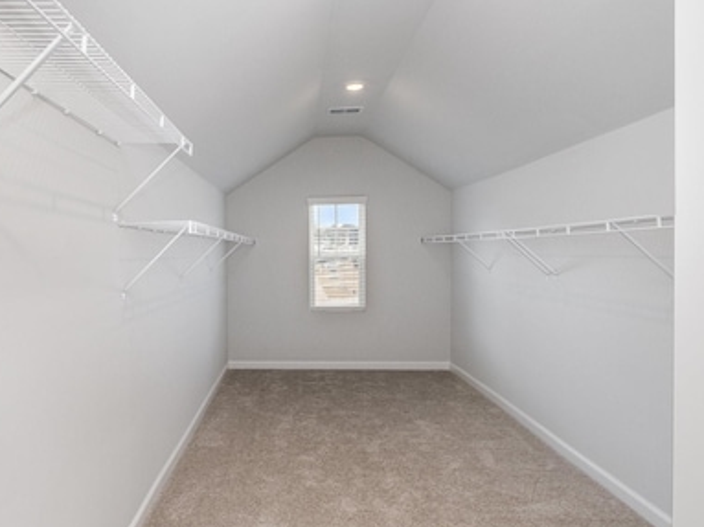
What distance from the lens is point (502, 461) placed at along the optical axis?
3.26m

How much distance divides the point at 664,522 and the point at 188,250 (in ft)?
9.25

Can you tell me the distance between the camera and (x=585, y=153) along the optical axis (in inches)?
123

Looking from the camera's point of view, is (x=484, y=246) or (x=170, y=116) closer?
(x=170, y=116)

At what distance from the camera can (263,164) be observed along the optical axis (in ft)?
16.5

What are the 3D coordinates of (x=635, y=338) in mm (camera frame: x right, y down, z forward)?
(1335, 369, 2711)

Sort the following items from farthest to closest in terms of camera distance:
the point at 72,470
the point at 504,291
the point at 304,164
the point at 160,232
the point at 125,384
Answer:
1. the point at 304,164
2. the point at 504,291
3. the point at 160,232
4. the point at 125,384
5. the point at 72,470

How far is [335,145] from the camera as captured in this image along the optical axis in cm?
551

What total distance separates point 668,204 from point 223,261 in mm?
3769

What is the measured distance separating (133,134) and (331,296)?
388 cm

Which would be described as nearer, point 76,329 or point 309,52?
point 76,329

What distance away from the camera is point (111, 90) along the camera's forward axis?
135 centimetres

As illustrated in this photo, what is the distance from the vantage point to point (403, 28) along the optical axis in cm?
282

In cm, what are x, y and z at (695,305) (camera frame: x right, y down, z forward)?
(59, 8, 100)

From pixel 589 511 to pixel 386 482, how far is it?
0.97m

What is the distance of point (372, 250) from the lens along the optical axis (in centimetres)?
562

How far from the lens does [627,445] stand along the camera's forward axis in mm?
2764

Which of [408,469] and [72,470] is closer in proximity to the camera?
[72,470]

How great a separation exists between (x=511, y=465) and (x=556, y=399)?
1.88 ft

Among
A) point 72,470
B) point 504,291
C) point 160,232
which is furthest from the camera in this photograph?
point 504,291

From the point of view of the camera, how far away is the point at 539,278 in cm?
376

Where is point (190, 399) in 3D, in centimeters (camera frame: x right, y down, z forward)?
(-115, 96, 337)

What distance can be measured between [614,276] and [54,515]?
277 cm
